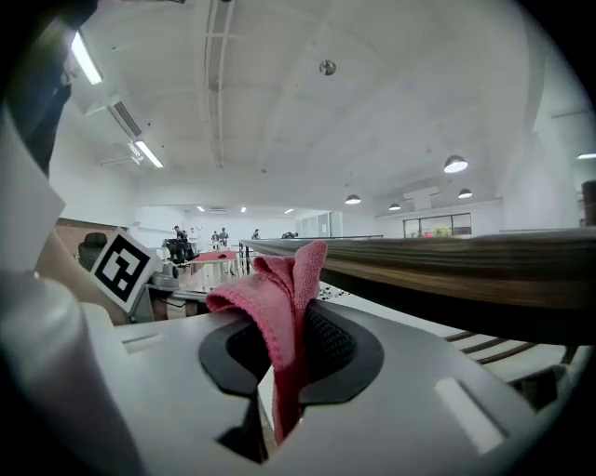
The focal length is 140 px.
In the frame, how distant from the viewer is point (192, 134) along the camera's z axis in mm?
2160

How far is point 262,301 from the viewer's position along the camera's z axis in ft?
0.258

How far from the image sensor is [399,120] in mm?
1949

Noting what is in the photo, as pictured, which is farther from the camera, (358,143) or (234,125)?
(358,143)

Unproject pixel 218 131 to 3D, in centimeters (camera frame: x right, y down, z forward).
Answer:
(-171.8, -216.1, 233.2)

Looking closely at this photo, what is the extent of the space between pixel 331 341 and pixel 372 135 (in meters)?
3.703

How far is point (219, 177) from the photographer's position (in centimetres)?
355.8

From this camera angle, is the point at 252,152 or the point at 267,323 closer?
the point at 267,323

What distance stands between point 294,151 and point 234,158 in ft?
5.402

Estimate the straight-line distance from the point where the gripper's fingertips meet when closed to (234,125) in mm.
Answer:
3385

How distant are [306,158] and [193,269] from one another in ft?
11.644

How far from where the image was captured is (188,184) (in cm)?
328.9

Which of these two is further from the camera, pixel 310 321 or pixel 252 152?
pixel 252 152

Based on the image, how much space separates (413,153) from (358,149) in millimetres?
1491

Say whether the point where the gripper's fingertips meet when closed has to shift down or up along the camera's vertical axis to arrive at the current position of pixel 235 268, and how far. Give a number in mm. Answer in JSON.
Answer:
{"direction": "down", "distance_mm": 399}

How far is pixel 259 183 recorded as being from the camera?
3.981 metres

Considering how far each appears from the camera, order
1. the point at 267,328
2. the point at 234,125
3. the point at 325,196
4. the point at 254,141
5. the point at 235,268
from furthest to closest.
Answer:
the point at 325,196
the point at 254,141
the point at 234,125
the point at 235,268
the point at 267,328

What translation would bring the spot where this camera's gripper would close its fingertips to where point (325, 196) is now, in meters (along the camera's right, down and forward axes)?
(0.915, -1.322, 4.609)

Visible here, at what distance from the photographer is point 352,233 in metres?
5.471

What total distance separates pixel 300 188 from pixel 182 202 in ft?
11.936

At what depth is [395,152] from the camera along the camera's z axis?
2848 mm

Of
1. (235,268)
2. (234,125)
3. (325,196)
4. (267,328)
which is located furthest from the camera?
(325,196)

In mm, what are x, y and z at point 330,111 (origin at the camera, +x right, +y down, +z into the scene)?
(575, -2283, 2085)

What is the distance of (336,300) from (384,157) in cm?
370.5

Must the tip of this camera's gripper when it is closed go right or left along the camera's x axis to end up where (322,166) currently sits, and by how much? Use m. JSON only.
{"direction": "right", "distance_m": 0.692}

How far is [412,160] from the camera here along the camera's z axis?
9.670 ft

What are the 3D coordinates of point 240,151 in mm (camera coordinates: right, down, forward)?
(-1471, -2065, 3065)
